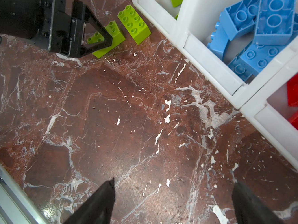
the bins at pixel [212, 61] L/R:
Right
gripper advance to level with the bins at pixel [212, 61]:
0.123 m
